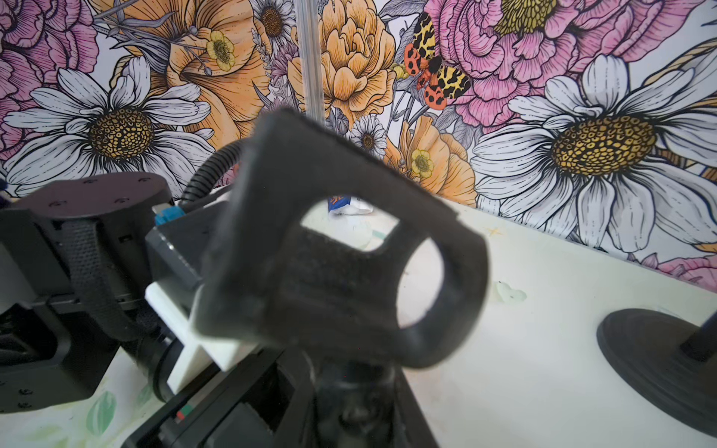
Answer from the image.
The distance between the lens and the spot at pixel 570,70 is 35 cm.
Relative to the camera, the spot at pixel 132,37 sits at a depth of 43 cm.
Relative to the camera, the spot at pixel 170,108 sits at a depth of 50 cm.
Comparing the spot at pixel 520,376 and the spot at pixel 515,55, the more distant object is the spot at pixel 515,55.
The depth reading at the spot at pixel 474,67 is 43 cm.
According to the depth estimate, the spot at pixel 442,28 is 44 cm from the camera.
